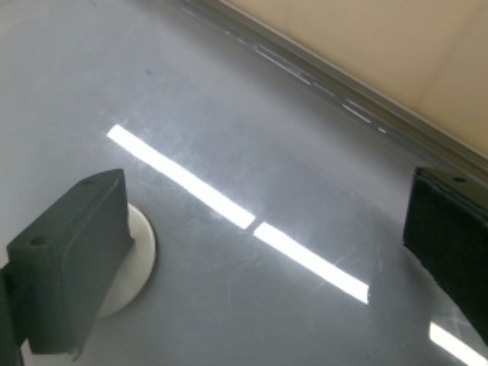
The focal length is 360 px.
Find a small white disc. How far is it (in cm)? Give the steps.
Pixel: (136, 255)
Endpoints: (120, 311), (145, 218)
Apparent size = √((145 − 120)² + (311 − 218)²) = 96 px
Actual size ≈ 2.7 cm
Depth = focal length × actual size ÷ apparent size = 360 × 2.7 ÷ 96 = 10.1 cm
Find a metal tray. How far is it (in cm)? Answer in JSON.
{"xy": [50, 93], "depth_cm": 14.0}
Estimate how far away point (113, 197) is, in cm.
8.0
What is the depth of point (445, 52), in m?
0.100
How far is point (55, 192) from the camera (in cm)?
11.8
